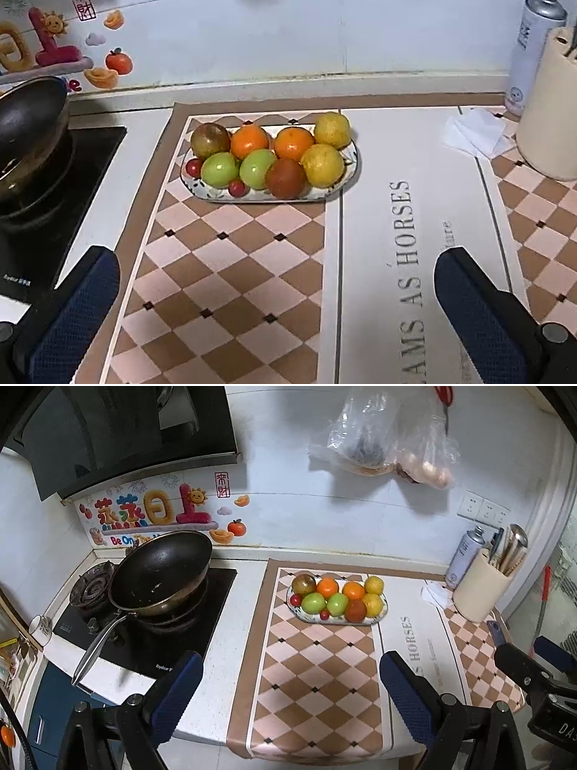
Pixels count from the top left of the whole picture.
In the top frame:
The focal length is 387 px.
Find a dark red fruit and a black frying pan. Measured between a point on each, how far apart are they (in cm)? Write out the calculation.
Dark red fruit: at (285, 178), depth: about 51.0 cm
Black frying pan: at (8, 143), depth: about 66.1 cm
Offset across the image: about 56.7 cm
Depth offset = 66.1 - 51.0 = 15.1 cm
Total distance = sqrt(offset across the image^2 + depth offset^2) = sqrt(56.7^2 + 15.1^2) = 58.7 cm
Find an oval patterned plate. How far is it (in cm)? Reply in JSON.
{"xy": [349, 175], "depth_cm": 55.0}
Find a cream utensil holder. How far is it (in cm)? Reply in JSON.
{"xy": [568, 114], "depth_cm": 43.2}
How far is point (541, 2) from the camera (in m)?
0.481
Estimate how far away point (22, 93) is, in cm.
67.2
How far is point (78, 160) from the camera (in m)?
0.698
